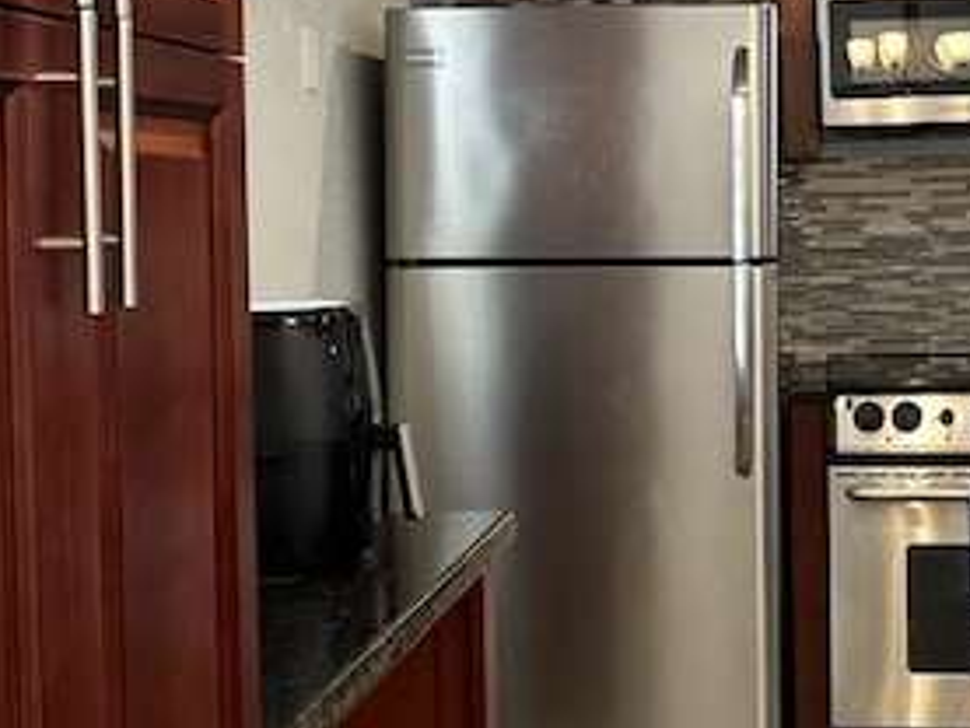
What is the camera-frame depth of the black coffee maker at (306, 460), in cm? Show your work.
Opposite edges: (312, 305), (319, 580)
Actual size parallel to the image plane ≈ 33.3 cm
Size in pixels = √((319 − 312)² + (580 − 305)²) = 275 px
Focal length ≈ 1790 px
Distance = focal length × actual size ÷ size in pixels = 1790 × 33.3 ÷ 275 = 216.8 cm
